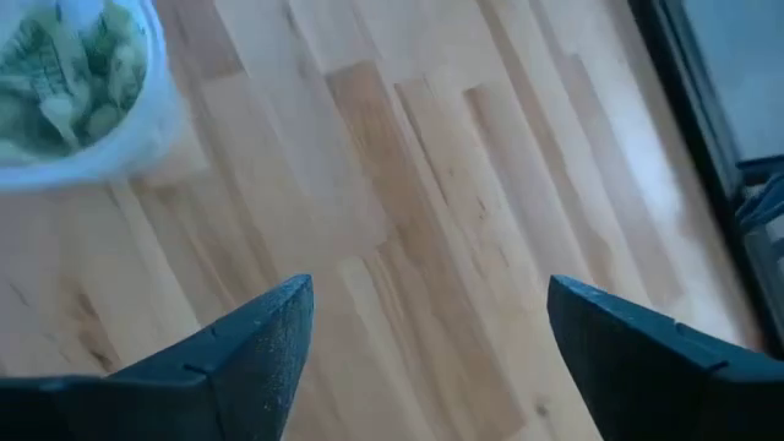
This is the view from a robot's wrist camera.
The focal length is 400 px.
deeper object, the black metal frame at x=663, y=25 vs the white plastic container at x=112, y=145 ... The black metal frame
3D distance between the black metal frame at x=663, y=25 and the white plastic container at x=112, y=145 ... 40.7 centimetres
